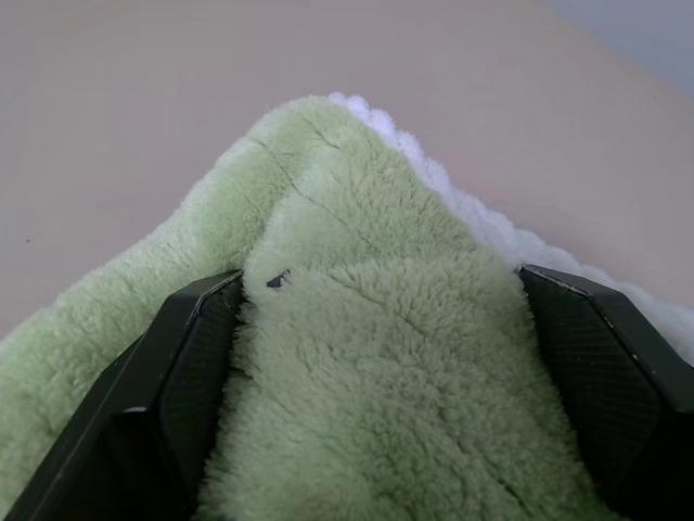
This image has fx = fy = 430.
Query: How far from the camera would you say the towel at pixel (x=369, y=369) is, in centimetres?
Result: ~7.4 centimetres
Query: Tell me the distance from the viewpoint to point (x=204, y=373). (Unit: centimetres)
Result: ~7.0 centimetres
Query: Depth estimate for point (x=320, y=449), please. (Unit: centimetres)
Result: ~6.7 centimetres
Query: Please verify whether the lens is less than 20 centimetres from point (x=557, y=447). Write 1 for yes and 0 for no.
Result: 1
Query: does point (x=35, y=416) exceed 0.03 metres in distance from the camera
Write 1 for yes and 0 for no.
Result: 1
